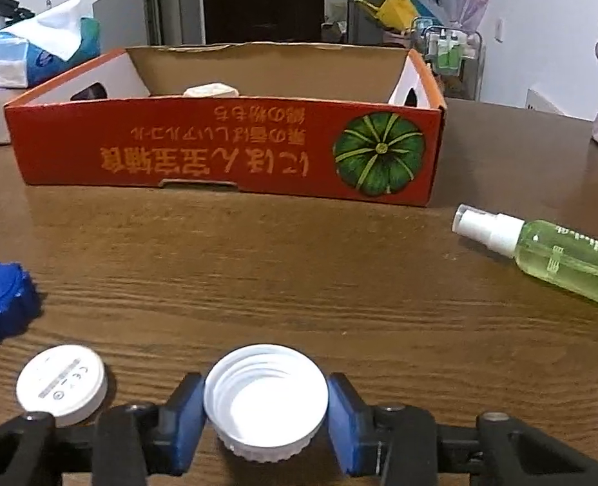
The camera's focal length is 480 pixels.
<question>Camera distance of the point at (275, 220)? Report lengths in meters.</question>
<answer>Roughly 0.300 m from the viewpoint.</answer>
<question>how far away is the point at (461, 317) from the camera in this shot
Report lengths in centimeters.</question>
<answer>About 22.6 cm from the camera.</answer>
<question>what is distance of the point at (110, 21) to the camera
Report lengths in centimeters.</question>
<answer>Estimated at 254.9 cm.</answer>
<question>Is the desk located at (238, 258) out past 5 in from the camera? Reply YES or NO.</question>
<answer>YES</answer>
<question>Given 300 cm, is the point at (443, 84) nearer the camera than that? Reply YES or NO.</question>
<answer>YES</answer>
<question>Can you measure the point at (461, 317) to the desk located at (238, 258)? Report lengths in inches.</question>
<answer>Around 4.9 in, point to point.</answer>
